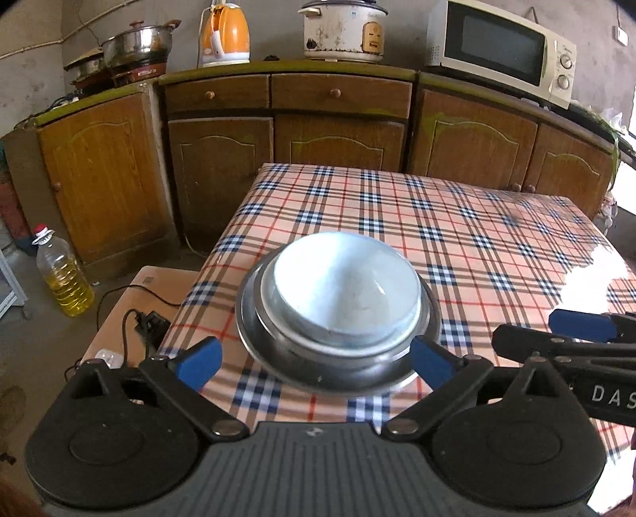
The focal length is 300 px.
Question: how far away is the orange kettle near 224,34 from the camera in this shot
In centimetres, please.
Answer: 66.5 cm

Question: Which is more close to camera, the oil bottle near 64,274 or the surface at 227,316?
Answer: the surface at 227,316

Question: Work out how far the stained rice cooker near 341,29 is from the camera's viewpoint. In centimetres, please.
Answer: 66.0 cm

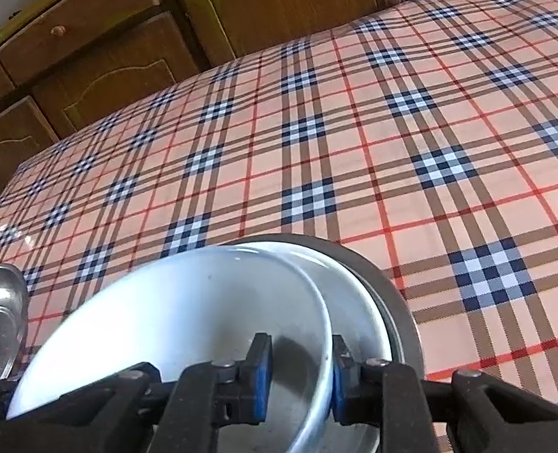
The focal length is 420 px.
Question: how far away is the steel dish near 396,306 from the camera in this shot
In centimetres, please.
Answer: 14.7 cm

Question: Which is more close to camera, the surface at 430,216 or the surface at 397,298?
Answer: the surface at 397,298

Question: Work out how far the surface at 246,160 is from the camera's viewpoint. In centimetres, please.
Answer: 36.9 cm

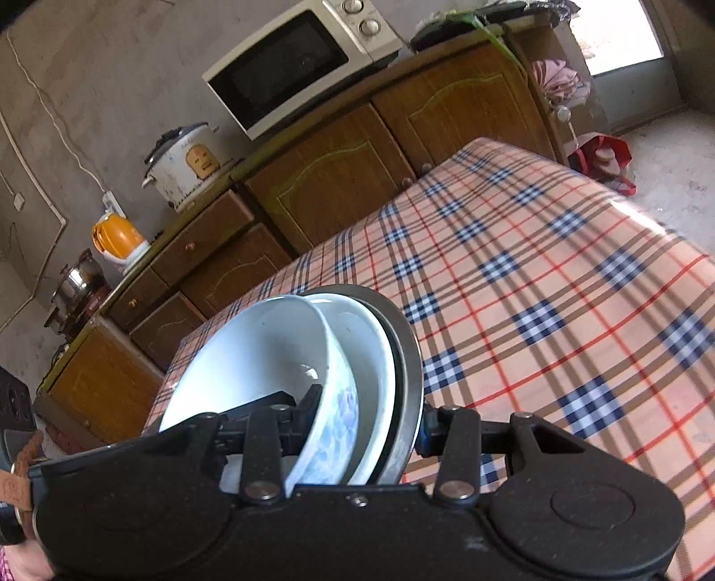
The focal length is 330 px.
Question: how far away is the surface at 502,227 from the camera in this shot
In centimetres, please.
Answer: 38.7 cm

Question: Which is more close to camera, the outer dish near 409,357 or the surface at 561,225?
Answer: the outer dish near 409,357

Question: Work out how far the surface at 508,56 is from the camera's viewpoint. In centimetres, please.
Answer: 51.5 cm

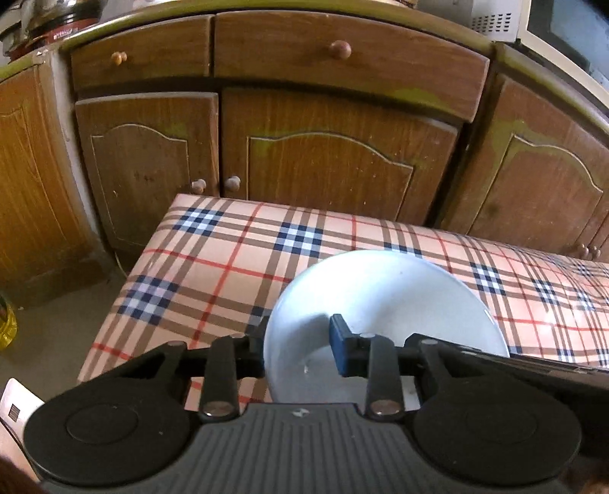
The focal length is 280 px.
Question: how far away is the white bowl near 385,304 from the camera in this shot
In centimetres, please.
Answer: 17.2 cm

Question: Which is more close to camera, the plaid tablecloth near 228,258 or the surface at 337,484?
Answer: the surface at 337,484

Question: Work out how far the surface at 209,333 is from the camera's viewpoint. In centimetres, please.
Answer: 18.2 cm

